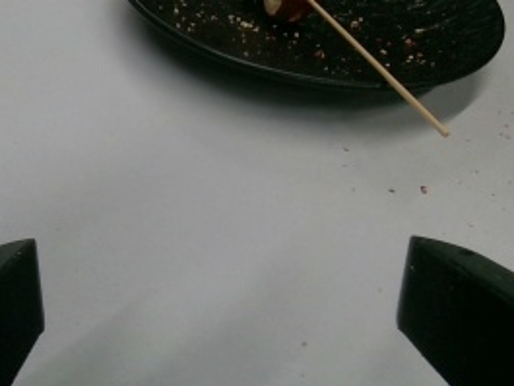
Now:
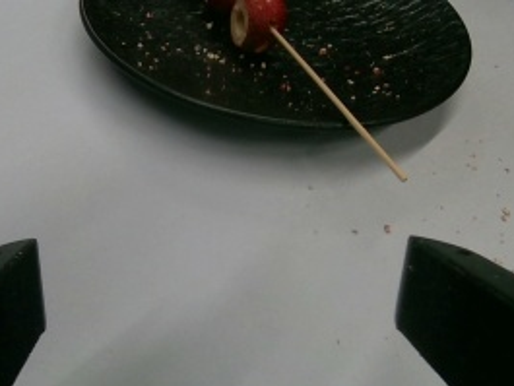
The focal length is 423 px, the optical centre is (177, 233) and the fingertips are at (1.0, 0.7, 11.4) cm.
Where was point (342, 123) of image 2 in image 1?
[380, 83]
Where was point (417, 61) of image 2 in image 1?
[450, 33]
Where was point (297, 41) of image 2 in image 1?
[328, 14]
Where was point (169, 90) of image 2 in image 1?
[206, 47]
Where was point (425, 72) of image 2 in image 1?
[458, 43]
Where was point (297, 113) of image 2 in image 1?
[334, 75]
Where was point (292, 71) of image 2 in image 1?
[325, 40]
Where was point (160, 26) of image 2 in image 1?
out of view
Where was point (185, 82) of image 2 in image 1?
[221, 44]
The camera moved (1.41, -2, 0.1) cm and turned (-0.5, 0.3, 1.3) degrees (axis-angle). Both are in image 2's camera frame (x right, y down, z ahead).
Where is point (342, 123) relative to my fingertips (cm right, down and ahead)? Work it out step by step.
In image 1: (380, 83)
Lens distortion: small
With the camera's turn undone = (380, 83) rotated by (0.5, -0.3, -1.3) degrees = (374, 75)
Shift in y = 75 - 123 = -48 px
Pixels from centre = 75 - 233 = -158 px
Depth = (focal length * move down - pixels from centre * move ahead) / shift = (423 * (-2) - (-158) * 0.1) / (-48) = (-846 - (-15.8)) / (-48) = -830.2 / (-48) = 17.3 cm
Right of the camera = (x - centre x) * depth / focal length = (342 - 177) * 17.3 / 423 = 6.7 cm
Down from the camera = (y - centre y) * depth / focal length = (123 - 233) * 17.3 / 423 = -4.5 cm
Offset = (right, down, depth) - fingertips = (6.7, -4.5, 17.3) - (1.0, 0.7, 11.4) = (5.7, -5.2, 5.9) cm
Between the fingers? no
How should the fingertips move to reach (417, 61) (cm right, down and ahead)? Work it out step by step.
In image 1: (450, 33)
Lens distortion: small
With the camera's turn undone = (450, 33) rotated by (0.5, -0.3, -1.3) degrees = (443, 23)
Shift in y = 23 - 61 = -38 px
Pixels from centre = 23 - 233 = -210 px
Depth = (focal length * move down - pixels from centre * move ahead) / shift = (423 * (-2) - (-210) * 0.1) / (-38) = (-846 - (-21)) / (-38) = -825 / (-38) = 21.7 cm
Right of the camera: about 12.5 cm
Down from the camera: about -8.9 cm
Offset = (right, down, depth) - fingertips = (12.5, -8.9, 21.7) - (1.0, 0.7, 11.4) = (11.5, -9.6, 10.3) cm
Between the fingers? no
